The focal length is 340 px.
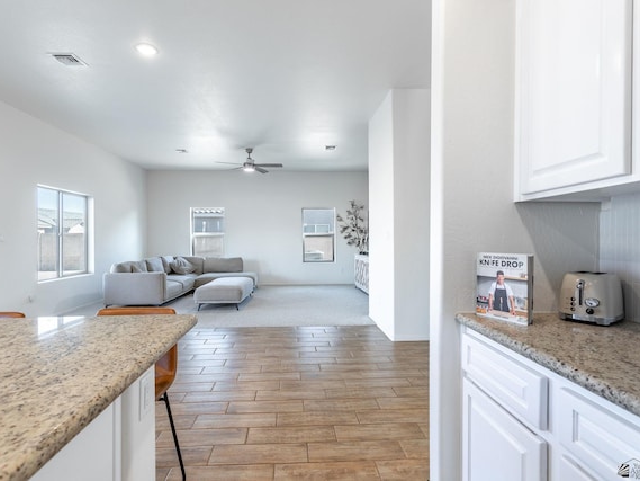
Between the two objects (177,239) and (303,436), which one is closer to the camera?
(303,436)

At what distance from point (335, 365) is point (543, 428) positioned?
2.31m

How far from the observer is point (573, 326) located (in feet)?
4.23

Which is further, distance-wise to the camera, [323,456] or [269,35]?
[269,35]

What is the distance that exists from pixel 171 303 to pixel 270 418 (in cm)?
462

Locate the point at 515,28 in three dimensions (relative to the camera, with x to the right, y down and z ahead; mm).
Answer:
(823, -891, 1468)

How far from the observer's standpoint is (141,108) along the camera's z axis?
419 centimetres

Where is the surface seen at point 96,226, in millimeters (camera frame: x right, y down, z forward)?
(-4022, -242, 6035)

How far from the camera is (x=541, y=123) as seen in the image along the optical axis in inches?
52.4

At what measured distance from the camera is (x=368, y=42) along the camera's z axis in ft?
9.41

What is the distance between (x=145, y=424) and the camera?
1.00 meters

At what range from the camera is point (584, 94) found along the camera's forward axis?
1143 mm

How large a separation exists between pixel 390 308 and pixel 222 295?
9.16ft

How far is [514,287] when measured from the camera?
4.31ft

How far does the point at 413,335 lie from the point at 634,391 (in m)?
3.23

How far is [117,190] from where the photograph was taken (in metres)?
6.76

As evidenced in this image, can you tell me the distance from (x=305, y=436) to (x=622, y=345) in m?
1.64

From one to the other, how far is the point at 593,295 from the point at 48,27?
12.4 ft

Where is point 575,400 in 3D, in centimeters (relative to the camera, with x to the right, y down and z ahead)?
(65, 41, 89)

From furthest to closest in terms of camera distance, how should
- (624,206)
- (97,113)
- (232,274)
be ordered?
(232,274) → (97,113) → (624,206)

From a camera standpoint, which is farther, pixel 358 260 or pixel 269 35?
pixel 358 260

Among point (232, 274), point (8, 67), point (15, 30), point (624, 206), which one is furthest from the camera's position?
point (232, 274)

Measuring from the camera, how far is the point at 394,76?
348cm
